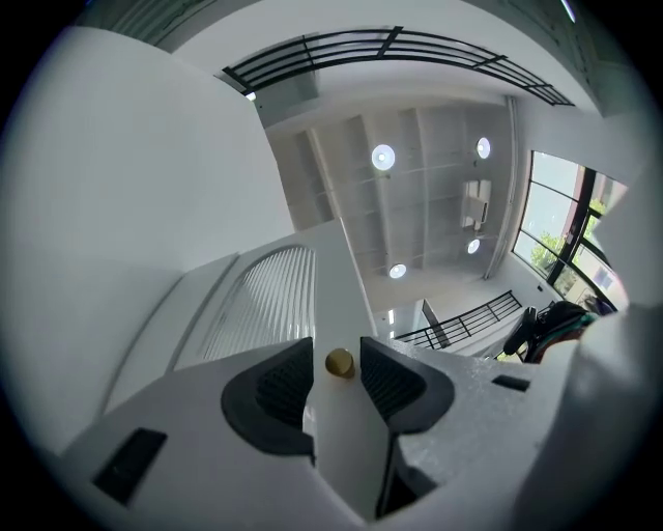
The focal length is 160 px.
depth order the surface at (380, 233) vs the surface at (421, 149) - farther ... surface at (380, 233)
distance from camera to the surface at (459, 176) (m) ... 3.7
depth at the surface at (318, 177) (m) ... 4.0
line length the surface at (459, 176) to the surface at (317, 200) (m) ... 4.5
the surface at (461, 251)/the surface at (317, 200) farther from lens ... surface at (461, 251)
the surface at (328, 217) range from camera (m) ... 4.6
